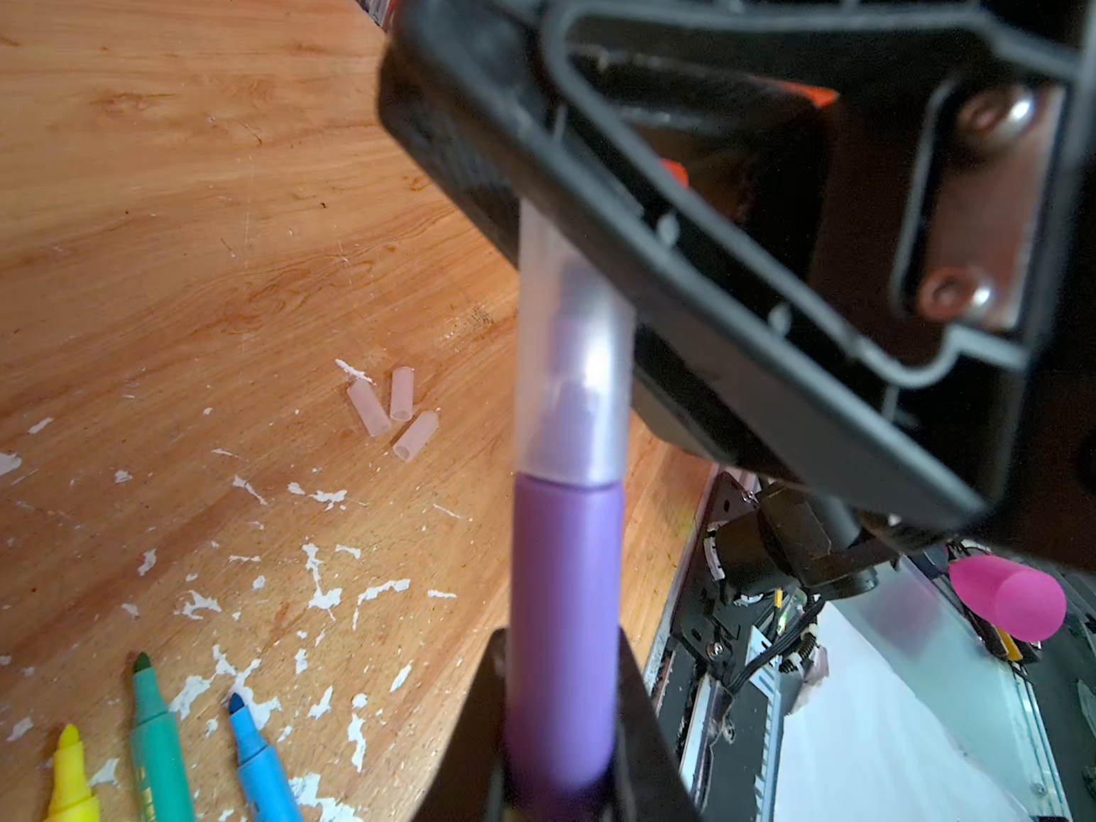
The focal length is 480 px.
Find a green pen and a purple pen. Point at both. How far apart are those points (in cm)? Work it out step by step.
Green pen: at (157, 758), depth ≈ 19.0 cm
Purple pen: at (550, 705), depth ≈ 6.2 cm
Offset in the image plane ≈ 18.5 cm
Depth offset = 19.0 - 6.2 = 12.8 cm
Distance = √(offset in the image plane² + depth offset²) = √(18.5² + 12.8²) = 22.5 cm
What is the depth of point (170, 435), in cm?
26.3
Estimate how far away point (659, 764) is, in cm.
6.6
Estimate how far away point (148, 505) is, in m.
0.242
